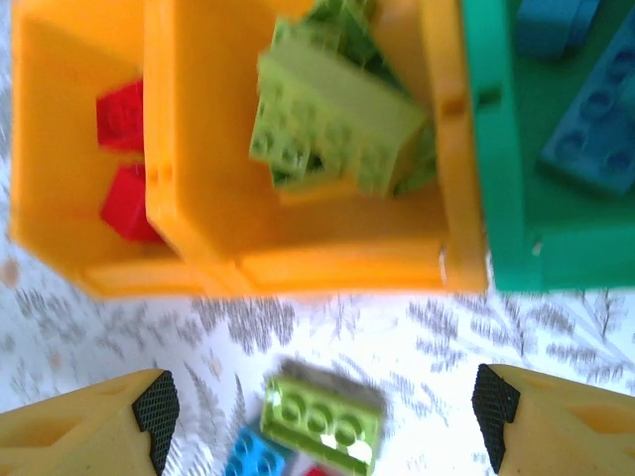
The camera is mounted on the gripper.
Query: Is the claim 'the blue lego seen at [589, 148] is not on the left side of the photo' correct?
Result: yes
Query: If the picture were rotated 270 degrees clockwise, would the green lego seen at [314, 420] appear below or above the blue lego seen at [589, 148]?
Result: below
Query: Suppose someone insists the red lego seen at [120, 108] is not farther from the camera than the blue lego seen at [589, 148]. Are they wrong or right?
Result: wrong
Query: If a crop mistakenly cut the red lego seen at [120, 108] out of the photo, which half was kept, right or left?
Result: right
Query: Counting items across the picture from one side, which side, left or right, should you count from for the green lego seen at [314, 420] to be counted after the red lego seen at [120, 108]?
Result: left
Query: When a scanner sweeps this picture from top to bottom, does it reach the blue lego seen at [589, 148] earlier than the green lego seen at [314, 420]?
Result: yes
